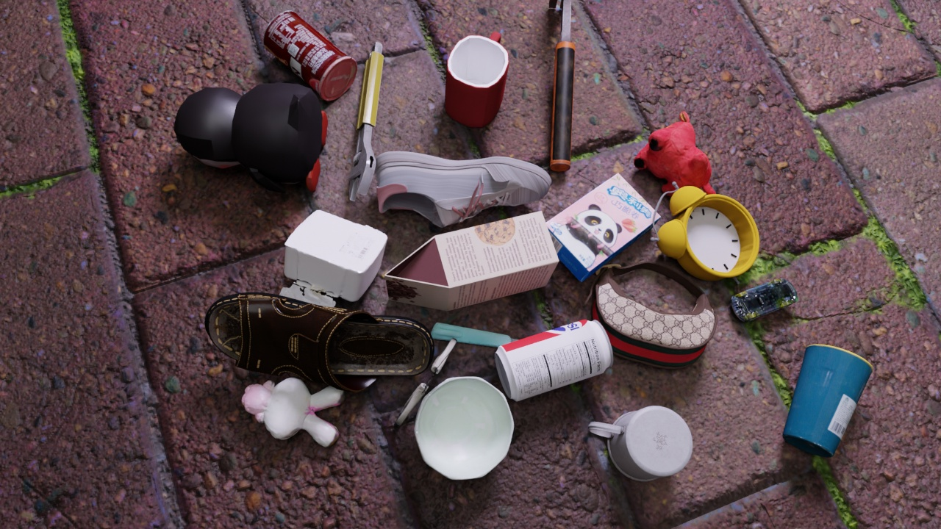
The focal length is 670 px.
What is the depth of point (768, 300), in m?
0.883
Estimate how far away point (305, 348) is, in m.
0.750
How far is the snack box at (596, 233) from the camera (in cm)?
90.2
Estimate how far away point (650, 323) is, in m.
0.843
